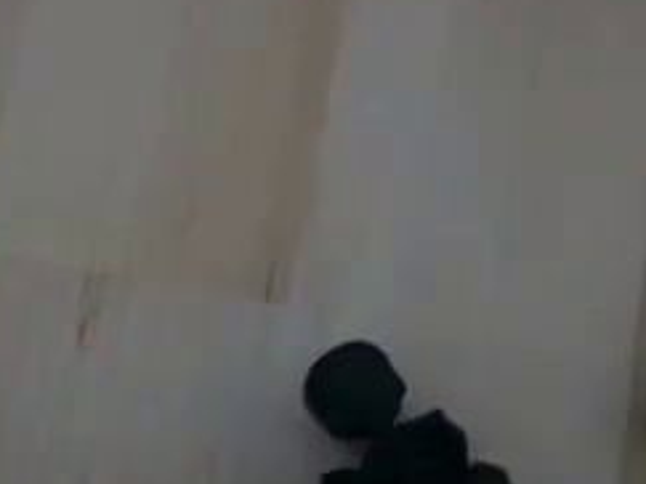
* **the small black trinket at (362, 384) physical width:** 0.012 m.
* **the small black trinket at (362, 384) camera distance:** 0.100 m.
